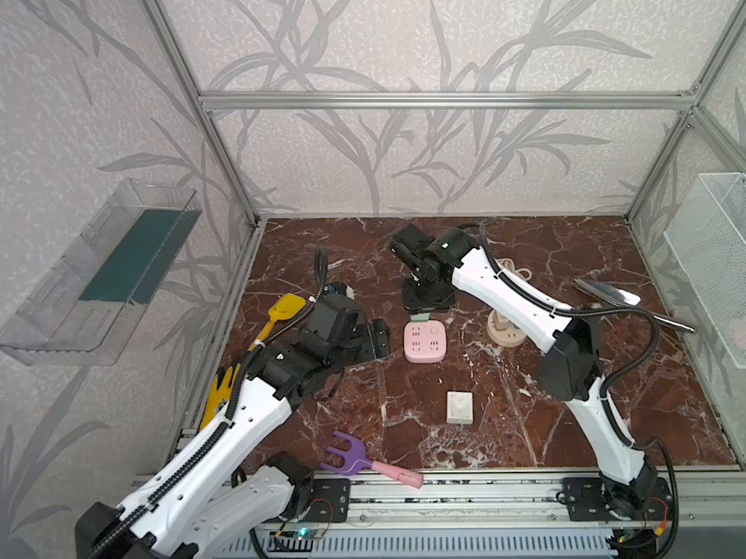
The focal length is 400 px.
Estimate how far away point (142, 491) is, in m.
0.410
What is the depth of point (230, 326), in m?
1.010
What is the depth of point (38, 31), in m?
0.591
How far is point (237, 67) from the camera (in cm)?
92.6
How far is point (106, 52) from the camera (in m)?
0.716
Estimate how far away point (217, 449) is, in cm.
44.2
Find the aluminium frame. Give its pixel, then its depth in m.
(703, 498), 0.769 m
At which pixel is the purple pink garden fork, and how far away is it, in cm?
(355, 462), 78.0 cm
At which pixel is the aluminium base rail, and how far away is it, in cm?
(705, 501), 76.7 cm
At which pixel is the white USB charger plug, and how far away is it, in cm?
(459, 406), 84.4 cm
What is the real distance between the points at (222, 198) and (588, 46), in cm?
102.0
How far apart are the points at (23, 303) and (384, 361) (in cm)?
63.0
